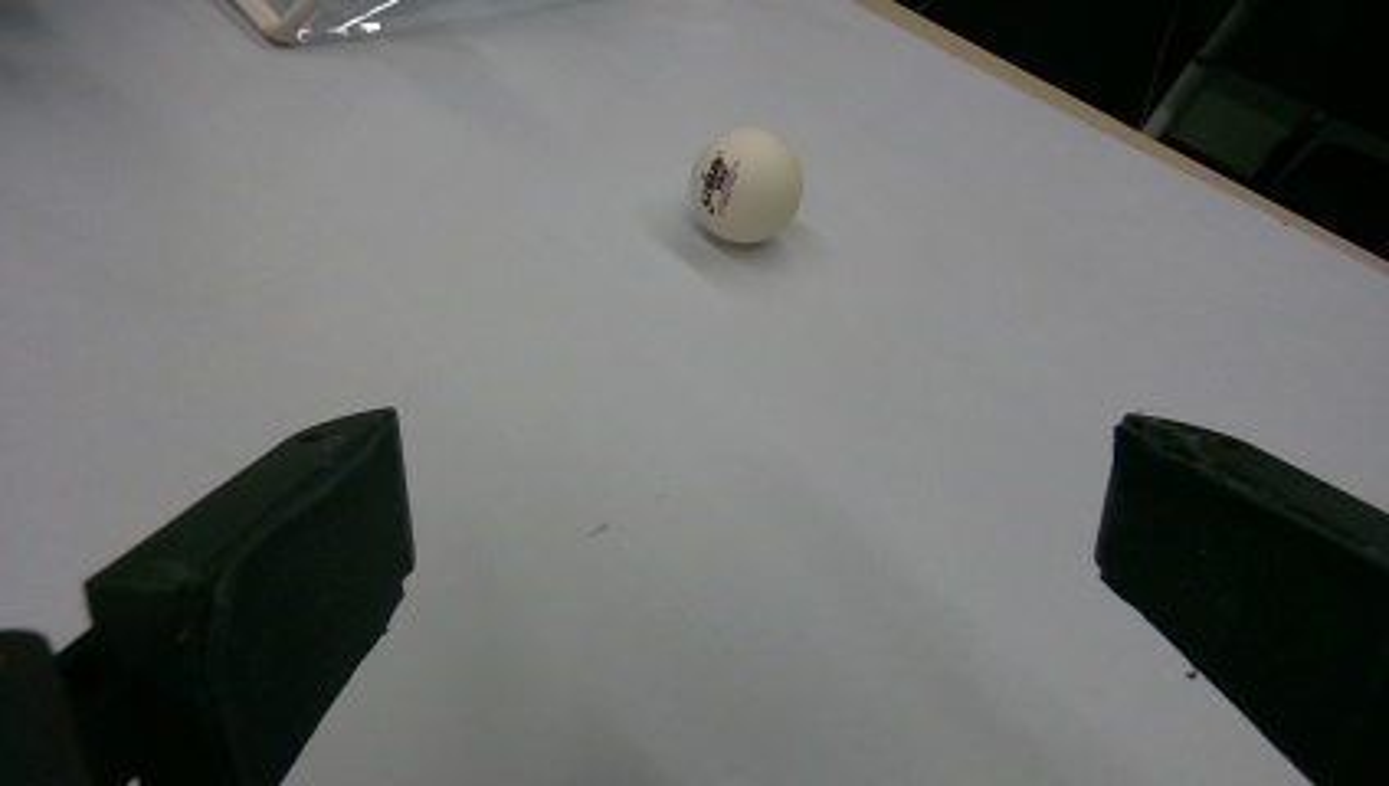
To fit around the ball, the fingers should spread 1.5 inches.
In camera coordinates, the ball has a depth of 9.3 inches.
